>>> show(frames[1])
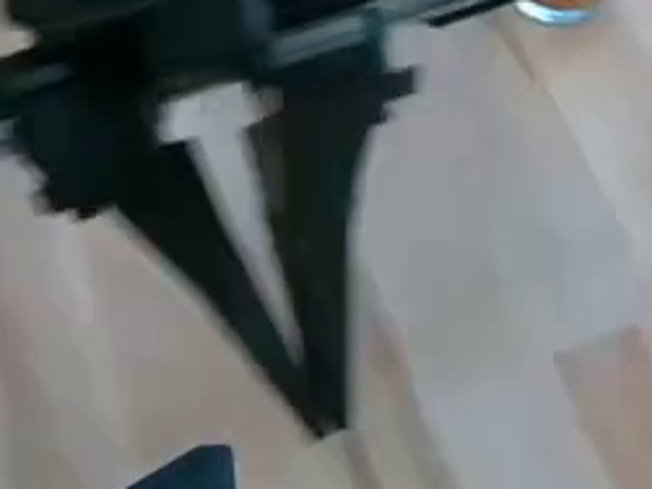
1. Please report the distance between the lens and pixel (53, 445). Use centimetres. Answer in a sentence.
The estimated depth of pixel (53, 445) from the camera is 26.0 cm.
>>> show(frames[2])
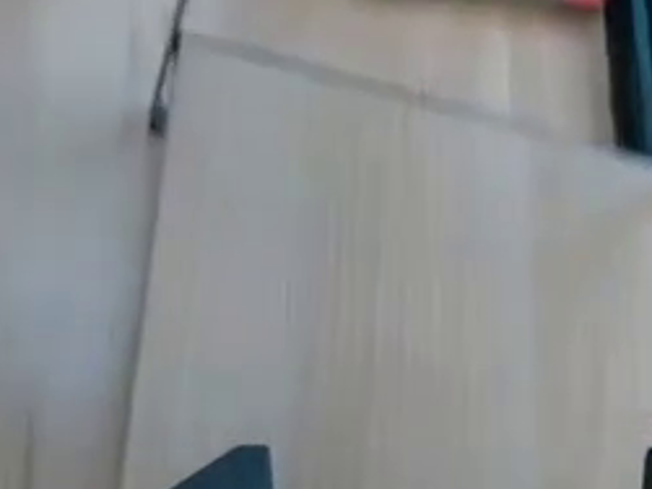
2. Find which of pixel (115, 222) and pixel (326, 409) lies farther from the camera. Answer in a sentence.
Of the two, pixel (115, 222) and pixel (326, 409), the farther is pixel (115, 222).
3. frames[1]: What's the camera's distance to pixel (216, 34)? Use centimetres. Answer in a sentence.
The camera's distance to pixel (216, 34) comes out to 15.4 cm.
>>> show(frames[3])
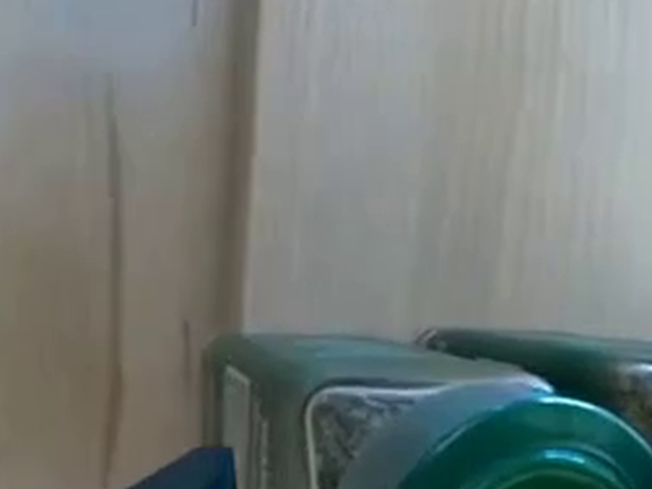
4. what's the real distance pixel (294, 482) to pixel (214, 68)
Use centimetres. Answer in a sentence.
Pixel (214, 68) lies at a distance from pixel (294, 482) of about 14.3 cm.
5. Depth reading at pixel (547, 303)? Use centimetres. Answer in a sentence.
Pixel (547, 303) appears at a camera distance of 21.8 cm.
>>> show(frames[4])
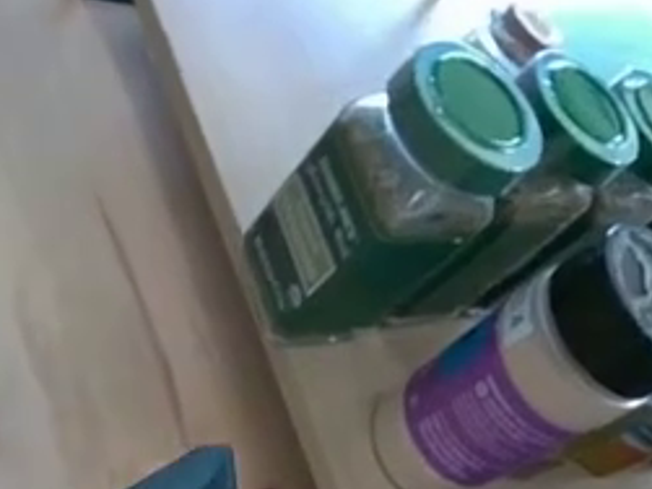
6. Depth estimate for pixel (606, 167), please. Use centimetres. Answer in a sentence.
The range from the camera to pixel (606, 167) is 25.8 cm.
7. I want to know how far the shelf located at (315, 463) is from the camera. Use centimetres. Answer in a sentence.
The distance from the camera to the shelf located at (315, 463) is 28.0 cm.
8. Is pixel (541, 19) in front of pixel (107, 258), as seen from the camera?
No
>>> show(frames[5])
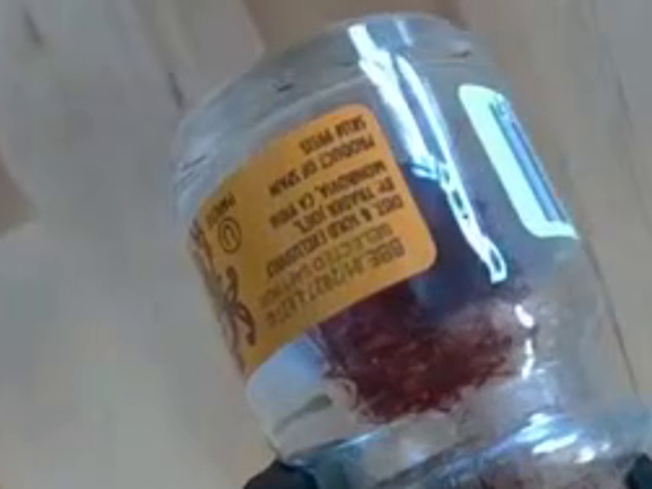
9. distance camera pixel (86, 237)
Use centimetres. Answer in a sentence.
Pixel (86, 237) has a depth from the camera of 14.1 cm.
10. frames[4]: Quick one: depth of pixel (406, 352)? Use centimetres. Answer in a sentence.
Pixel (406, 352) is at a depth of 31.9 cm.
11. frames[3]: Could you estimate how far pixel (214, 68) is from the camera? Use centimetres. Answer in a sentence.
The depth of pixel (214, 68) is 23.6 cm.
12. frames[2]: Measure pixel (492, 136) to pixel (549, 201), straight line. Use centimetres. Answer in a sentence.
The estimated distance from pixel (549, 201) to pixel (492, 136) is 3.1 cm.
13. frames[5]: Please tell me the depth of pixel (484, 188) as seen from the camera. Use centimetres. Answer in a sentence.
The camera's distance to pixel (484, 188) comes out to 8.9 cm.
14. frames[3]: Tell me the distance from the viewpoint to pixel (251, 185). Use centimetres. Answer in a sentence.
The estimated depth of pixel (251, 185) from the camera is 19.4 cm.
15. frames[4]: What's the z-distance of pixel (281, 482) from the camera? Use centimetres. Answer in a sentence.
The camera is separated from pixel (281, 482) by 31.3 cm.
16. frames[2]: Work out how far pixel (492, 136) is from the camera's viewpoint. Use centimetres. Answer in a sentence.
The distance from the camera to pixel (492, 136) is 30.1 cm.
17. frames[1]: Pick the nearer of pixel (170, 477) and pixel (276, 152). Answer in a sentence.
Measured from the camera, the closer of pixel (170, 477) and pixel (276, 152) is pixel (170, 477).
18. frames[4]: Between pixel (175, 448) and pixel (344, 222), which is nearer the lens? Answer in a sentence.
Of pixel (344, 222) and pixel (175, 448), nearest the camera position is pixel (344, 222).
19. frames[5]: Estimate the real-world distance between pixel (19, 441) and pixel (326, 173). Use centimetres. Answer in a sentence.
Measured in 3D, the distance from pixel (19, 441) to pixel (326, 173) is 9.4 cm.
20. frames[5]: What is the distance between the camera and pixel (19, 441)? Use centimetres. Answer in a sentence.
Pixel (19, 441) sits 15.2 cm from the camera.
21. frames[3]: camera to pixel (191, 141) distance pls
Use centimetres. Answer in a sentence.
The range from the camera to pixel (191, 141) is 23.3 cm.
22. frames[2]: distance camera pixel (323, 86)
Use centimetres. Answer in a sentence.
Measured from the camera, pixel (323, 86) is 28.5 cm away.
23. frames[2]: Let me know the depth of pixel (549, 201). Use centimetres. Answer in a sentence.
In camera coordinates, pixel (549, 201) has a depth of 29.9 cm.
